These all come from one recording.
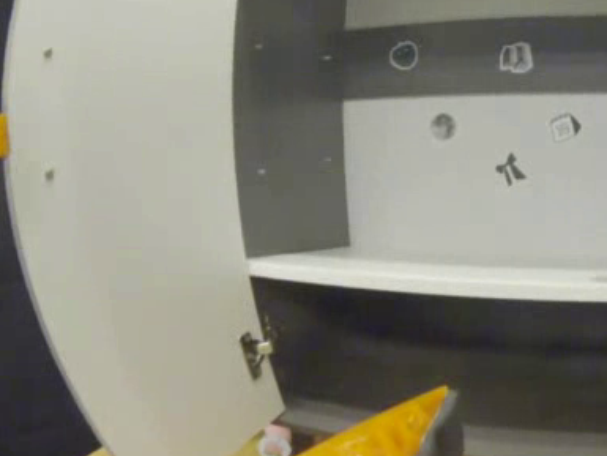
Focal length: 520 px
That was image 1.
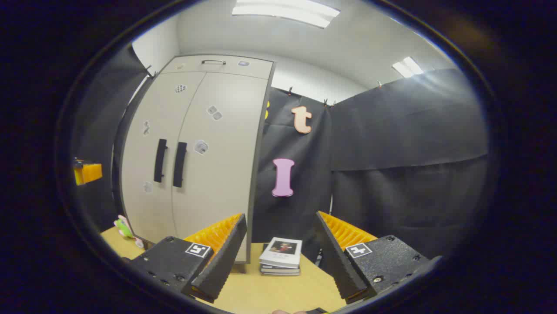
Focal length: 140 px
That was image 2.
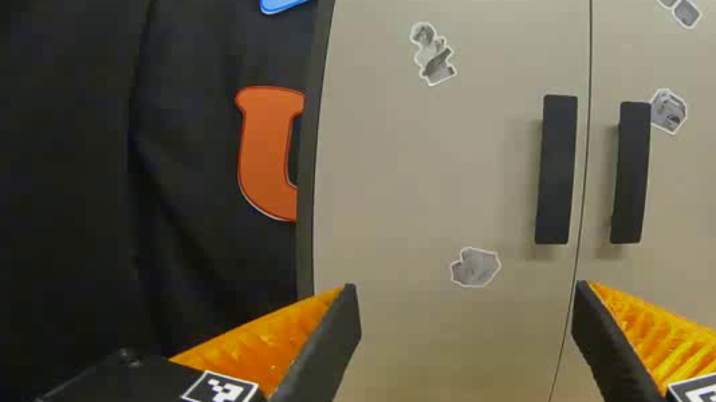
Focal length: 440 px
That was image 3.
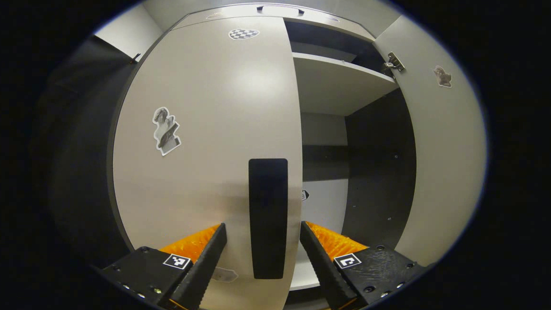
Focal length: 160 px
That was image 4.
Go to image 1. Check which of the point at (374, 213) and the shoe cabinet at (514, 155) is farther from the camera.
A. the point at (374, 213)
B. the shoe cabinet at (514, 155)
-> A
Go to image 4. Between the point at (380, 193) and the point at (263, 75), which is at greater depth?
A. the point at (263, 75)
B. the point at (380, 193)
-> B
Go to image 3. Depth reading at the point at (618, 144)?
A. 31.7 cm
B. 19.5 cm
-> A
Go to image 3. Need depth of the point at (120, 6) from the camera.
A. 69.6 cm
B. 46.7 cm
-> A
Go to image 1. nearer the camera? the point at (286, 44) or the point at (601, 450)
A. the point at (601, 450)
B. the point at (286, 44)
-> A
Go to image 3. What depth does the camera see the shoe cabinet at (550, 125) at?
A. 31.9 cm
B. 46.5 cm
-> A
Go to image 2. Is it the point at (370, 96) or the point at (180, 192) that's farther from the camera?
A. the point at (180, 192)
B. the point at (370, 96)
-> B
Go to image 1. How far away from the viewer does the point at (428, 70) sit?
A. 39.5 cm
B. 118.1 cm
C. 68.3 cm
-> C
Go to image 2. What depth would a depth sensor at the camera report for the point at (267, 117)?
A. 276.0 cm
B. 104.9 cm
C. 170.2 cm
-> B
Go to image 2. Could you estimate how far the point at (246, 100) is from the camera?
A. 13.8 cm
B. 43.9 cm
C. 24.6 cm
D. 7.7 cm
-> B
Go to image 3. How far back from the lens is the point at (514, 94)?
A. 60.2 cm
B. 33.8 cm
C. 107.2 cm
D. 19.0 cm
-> B
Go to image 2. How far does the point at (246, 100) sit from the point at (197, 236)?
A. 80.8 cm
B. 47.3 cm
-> B
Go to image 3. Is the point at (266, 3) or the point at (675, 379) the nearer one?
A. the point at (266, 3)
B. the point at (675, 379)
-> B
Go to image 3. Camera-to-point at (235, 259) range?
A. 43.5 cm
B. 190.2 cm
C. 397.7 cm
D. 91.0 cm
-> D
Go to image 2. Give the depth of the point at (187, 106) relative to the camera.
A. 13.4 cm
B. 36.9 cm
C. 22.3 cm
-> B
